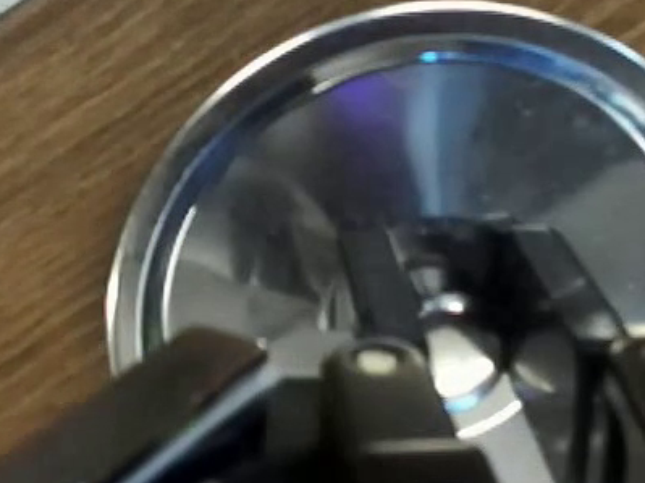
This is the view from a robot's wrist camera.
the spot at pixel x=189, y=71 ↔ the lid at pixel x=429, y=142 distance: 1.5 inches.
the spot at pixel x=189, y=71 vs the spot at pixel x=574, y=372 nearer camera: The spot at pixel x=574, y=372.
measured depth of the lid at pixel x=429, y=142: 6.9 inches.
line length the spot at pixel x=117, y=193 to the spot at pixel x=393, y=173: 1.7 inches.
